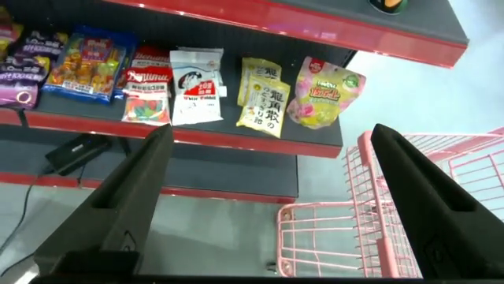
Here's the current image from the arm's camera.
### Would you mind estimating how wide the yellow bag near <261, 117> is?
120 millimetres

### What's the camera's distance to the cart?
1157 millimetres

### distance camera the yellow bag near <261, 117>
752 millimetres

